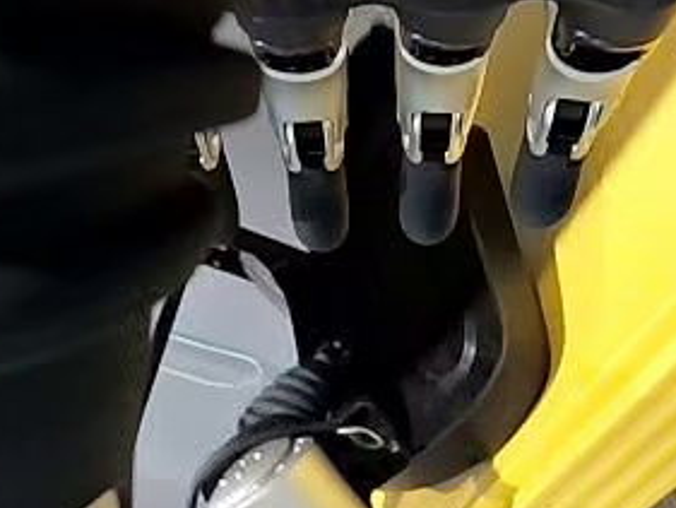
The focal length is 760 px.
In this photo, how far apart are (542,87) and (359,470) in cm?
22.7

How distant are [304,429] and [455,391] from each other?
6.9 centimetres

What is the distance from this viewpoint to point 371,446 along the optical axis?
0.332m

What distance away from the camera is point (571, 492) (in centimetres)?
26.7

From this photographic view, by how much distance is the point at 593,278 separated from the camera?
285mm

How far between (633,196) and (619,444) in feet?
0.308

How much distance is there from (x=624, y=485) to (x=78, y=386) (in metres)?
0.242

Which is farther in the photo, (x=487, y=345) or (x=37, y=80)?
(x=487, y=345)

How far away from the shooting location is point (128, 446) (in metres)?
0.091

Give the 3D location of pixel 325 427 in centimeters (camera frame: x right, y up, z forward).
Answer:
(-0.5, -7.7, 33.1)

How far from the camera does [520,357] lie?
292 mm

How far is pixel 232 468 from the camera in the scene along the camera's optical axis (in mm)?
329

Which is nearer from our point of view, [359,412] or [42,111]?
[42,111]

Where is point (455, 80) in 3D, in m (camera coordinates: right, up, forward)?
(0.023, 0.033, 0.154)

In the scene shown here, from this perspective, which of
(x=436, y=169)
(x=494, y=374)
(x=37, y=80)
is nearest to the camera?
(x=37, y=80)

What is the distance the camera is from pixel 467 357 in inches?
12.61

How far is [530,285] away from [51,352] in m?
0.262

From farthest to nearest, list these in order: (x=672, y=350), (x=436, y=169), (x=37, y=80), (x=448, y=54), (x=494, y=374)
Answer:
(x=494, y=374), (x=672, y=350), (x=436, y=169), (x=448, y=54), (x=37, y=80)

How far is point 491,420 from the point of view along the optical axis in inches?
11.67

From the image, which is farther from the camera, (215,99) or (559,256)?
(559,256)

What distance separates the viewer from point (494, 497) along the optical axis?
293 millimetres

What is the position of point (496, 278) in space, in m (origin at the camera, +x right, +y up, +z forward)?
(0.065, -0.010, 0.309)

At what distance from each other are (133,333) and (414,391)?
11.32 inches
